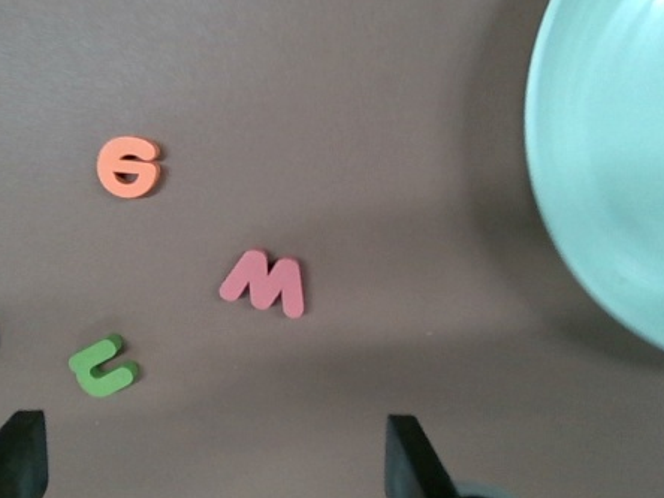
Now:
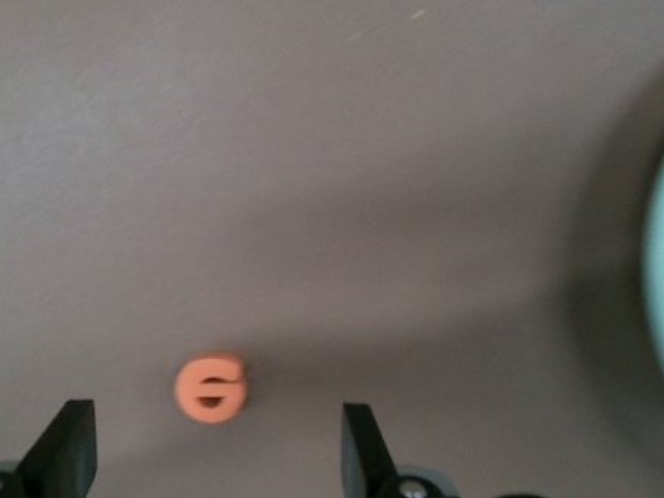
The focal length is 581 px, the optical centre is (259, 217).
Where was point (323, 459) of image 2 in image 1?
[224, 250]
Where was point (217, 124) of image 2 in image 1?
out of view
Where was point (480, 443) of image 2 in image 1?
[366, 250]
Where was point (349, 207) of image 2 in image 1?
[273, 14]
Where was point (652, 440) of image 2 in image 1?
[519, 264]
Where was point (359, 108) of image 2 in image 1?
out of view
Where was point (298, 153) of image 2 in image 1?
out of view
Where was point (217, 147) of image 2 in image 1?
out of view
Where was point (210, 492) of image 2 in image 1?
[120, 269]
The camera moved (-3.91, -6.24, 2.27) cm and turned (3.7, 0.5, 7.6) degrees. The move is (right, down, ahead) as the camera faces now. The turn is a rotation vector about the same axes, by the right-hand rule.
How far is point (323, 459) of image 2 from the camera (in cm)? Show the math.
Same point in image 1: (224, 250)
Lens distortion: small
Corrected for the turn = (224, 250) rotated by (-3.7, -0.5, -7.6) degrees = (226, 292)
Parallax in y = 292 - 459 = -167 px
Pixels from centre = 292 - 217 = 75 px
Depth = (focal length * move down - pixels from centre * move ahead) / parallax = (581 * (-6.24) - 75 * 2.27) / (-167) = (-3625.44 - 170.25) / (-167) = -3795.69 / (-167) = 22.7 cm
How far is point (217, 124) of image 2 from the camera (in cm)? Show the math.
Same point in image 1: out of view, so can't triangulate
Depth by eye ≈ 21.5 cm
